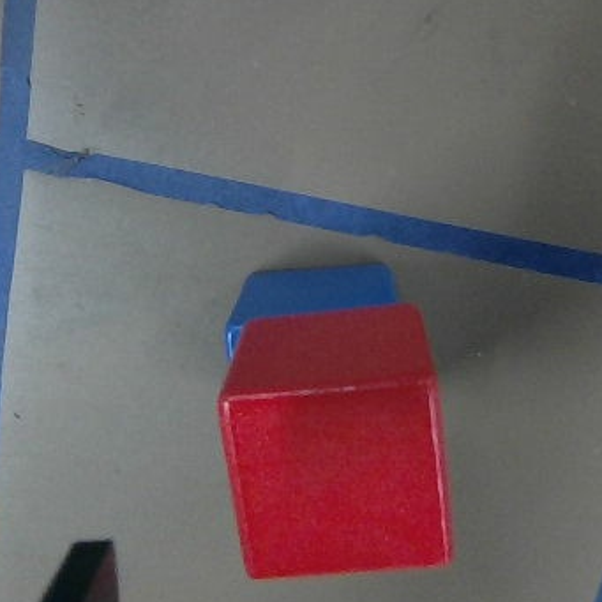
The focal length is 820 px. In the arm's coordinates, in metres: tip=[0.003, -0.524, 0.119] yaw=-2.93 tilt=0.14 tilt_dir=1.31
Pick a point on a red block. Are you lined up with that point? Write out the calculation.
Red block: at (329, 412)
Where the gripper would land: (361, 496)
Offset right in the image ~ -0.007 m
Offset up in the image ~ 0.020 m
Image right, in the arm's axes = (cos(yaw), sin(yaw)) = (cos(-2.93), sin(-2.93)) = (-0.978, -0.210)
Image up, in the arm's axes = (-sin(yaw), cos(yaw)) = (0.210, -0.978)
Move = offset right * image right + offset up * image up = -0.007 * (-0.978, -0.210) + 0.020 * (0.210, -0.978) = (0.011, -0.018) m
Goal = tip + move = (0.003, -0.524) + (0.011, -0.018) = (0.014, -0.542) m
Distance to move = sqrt(0.011**2 + (-0.018)**2) = 0.021 m
Lined up (within 0.02 m)? 0.021 >= 0.02, so no
